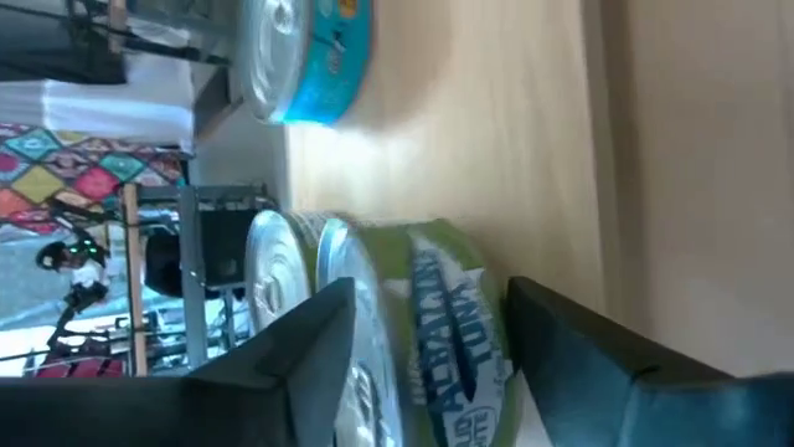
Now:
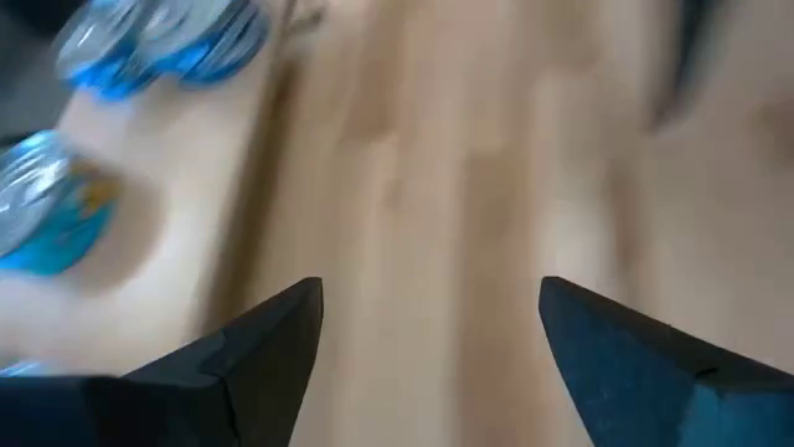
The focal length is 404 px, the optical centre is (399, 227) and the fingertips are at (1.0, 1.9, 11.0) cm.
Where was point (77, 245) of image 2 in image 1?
[352, 71]
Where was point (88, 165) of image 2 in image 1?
out of view
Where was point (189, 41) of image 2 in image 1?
out of view
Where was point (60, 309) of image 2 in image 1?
[370, 153]
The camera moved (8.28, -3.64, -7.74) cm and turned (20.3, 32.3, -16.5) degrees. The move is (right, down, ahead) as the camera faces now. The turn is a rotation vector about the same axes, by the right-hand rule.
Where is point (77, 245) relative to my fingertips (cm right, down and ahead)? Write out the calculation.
Same point in image 1: (352, 71)
Lens distortion: small
With the camera's turn undone = (352, 71) rotated by (-20.3, -32.3, 16.5) degrees = (129, 162)
Shift in y = 162 − 245 = -83 px
Pixels from centre = 162 − 227 = -65 px
Depth = (focal length × move down − pixels from centre × move ahead) ÷ shift = (404 × (-3.64) − (-65) × (-7.74)) ÷ (-83) = (-1470.56 − 503.1) ÷ (-83) = -1973.66 ÷ (-83) = 23.8 cm
Right of the camera ≈ -19.3 cm
Down from the camera ≈ 1.1 cm
From the fingertips = (right, down, depth) − fingertips = (-19.3, 1.1, 23.8) − (1.0, 1.9, 11.0) = (-20.3, -0.8, 12.8) cm
If I closed now, would that point be between the fingertips? no
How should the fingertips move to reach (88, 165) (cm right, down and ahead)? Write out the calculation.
Same point in image 1: out of view, so can't triangulate
Depth ≈ 24.6 cm
Right of the camera ≈ -19.2 cm
Down from the camera ≈ -3.8 cm
From the fingertips = (right, down, depth) − fingertips = (-19.2, -3.8, 24.6) − (1.0, 1.9, 11.0) = (-20.2, -5.7, 13.6) cm
If I closed now, would that point be between the fingertips? no
